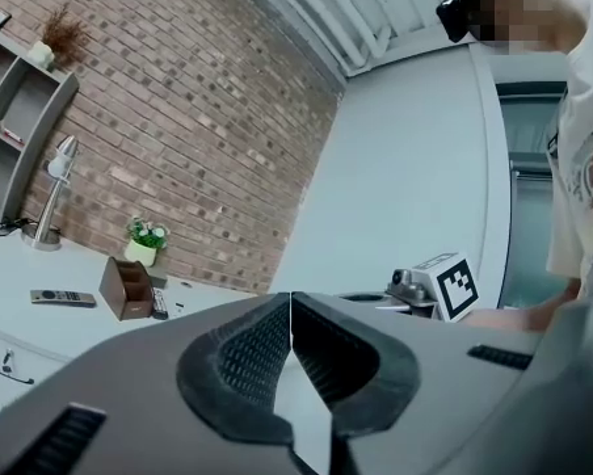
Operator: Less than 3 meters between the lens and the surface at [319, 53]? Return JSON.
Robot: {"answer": true}
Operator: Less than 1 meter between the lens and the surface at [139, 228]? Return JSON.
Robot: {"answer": true}
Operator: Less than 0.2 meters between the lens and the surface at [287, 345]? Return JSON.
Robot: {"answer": true}
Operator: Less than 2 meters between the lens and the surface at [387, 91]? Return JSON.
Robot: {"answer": true}
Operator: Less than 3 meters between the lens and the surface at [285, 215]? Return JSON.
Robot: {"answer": true}
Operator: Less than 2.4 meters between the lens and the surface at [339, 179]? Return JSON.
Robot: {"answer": true}
